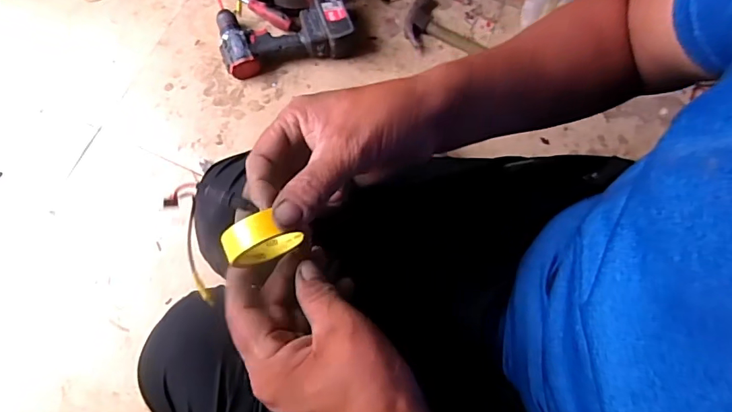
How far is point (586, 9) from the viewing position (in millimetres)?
394

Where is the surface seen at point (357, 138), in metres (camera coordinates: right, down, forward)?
(-0.006, -0.042, 0.294)

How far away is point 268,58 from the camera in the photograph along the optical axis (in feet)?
2.944

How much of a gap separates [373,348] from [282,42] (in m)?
0.736

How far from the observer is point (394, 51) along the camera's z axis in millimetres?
948

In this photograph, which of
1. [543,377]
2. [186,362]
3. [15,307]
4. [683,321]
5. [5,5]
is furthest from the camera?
[5,5]

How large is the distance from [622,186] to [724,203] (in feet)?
0.364

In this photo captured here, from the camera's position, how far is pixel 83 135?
2.791 ft

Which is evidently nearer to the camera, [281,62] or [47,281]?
[47,281]

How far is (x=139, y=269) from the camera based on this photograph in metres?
0.798

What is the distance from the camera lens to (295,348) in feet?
0.964

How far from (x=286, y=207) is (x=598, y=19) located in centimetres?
28.9

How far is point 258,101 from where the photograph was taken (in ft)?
2.950

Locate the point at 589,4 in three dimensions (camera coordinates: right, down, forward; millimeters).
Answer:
(181, -165, 397)

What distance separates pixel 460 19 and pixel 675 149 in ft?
2.538

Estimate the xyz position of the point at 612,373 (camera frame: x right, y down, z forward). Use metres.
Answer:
(0.144, 0.098, 0.297)

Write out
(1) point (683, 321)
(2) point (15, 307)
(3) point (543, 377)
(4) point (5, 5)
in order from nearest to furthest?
(1) point (683, 321) < (3) point (543, 377) < (2) point (15, 307) < (4) point (5, 5)

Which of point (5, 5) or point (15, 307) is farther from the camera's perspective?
point (5, 5)

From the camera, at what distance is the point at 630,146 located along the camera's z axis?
960 millimetres

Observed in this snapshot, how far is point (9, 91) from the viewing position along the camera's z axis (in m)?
0.864

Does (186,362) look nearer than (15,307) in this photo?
Yes

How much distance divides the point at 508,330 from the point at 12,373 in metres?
0.761

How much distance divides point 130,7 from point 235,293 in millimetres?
864
